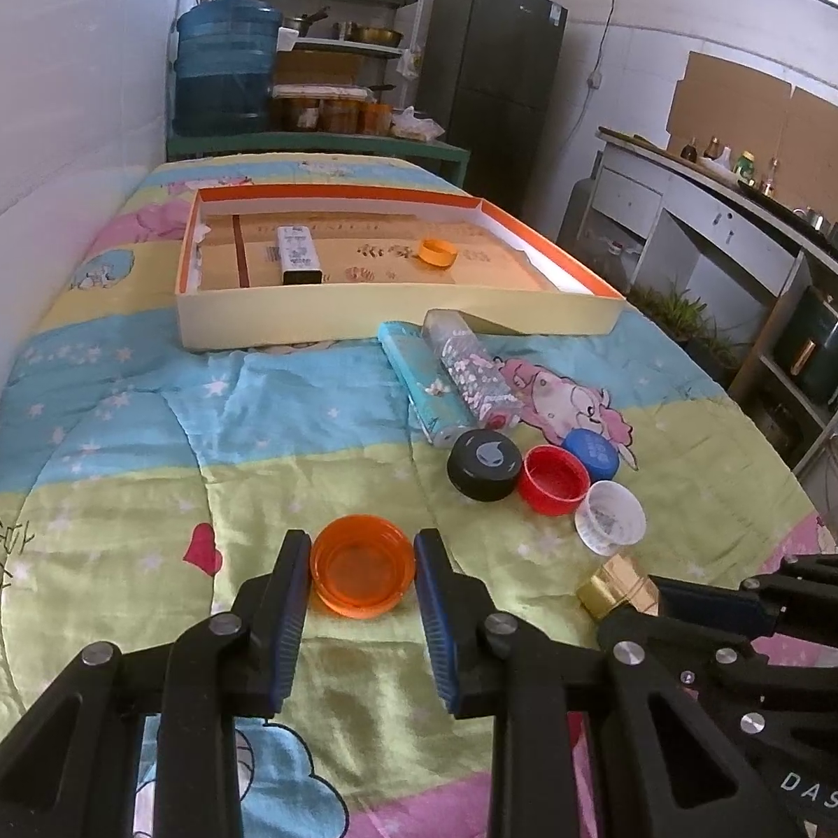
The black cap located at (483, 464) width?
2.8 centimeters

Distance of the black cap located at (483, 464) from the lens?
16.1 centimeters

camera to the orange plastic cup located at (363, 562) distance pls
12.3 centimeters

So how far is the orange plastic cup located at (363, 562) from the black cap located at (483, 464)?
6.5 centimeters

